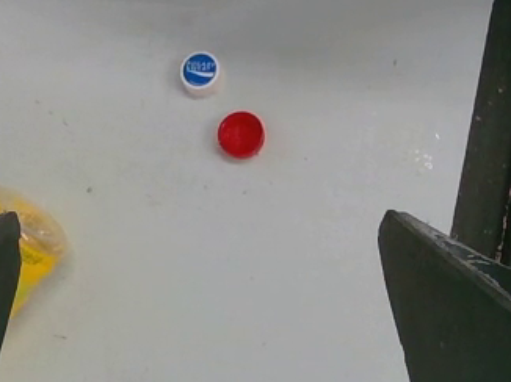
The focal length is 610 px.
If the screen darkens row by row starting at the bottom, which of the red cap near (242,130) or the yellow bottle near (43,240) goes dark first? the yellow bottle
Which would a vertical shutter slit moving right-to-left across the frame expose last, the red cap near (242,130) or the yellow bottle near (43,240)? the yellow bottle
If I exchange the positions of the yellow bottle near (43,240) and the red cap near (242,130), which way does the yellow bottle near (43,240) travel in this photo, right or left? right
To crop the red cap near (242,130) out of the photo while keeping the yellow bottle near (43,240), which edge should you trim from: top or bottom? top
